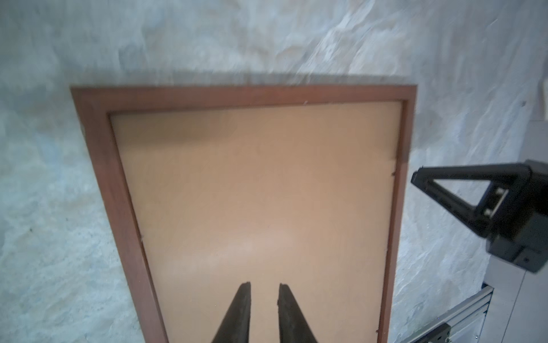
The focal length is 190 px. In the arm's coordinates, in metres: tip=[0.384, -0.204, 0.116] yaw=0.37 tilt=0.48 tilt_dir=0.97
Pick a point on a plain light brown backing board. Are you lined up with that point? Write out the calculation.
Plain light brown backing board: at (261, 189)
Going straight down, the gripper lands at: (224, 217)
Error right in the image ≈ 0.037 m
Error up in the image ≈ 0.022 m
Image right, in the arm's axes = (cos(yaw), sin(yaw)) = (cos(0.37), sin(0.37)) = (0.932, 0.362)
Image up, in the arm's axes = (-sin(yaw), cos(yaw)) = (-0.362, 0.932)
Move = error right × image right + error up × image up = 0.037 × (0.932, 0.362) + 0.022 × (-0.362, 0.932) = (0.027, 0.034) m
New position = tip + move = (0.384, -0.204) + (0.027, 0.034) = (0.411, -0.170) m
Distance to move = √(0.027² + 0.034²) = 0.043 m
Lined up (within 0.02 m)? 0.043 ≥ 0.02, so no
